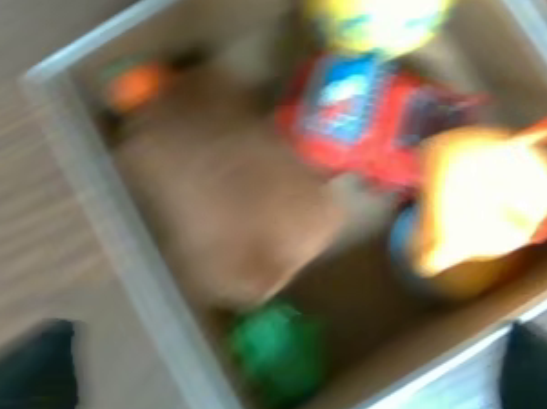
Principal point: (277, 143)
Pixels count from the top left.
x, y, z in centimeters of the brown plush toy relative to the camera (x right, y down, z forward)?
(-1.4, 2.6, 24.0)
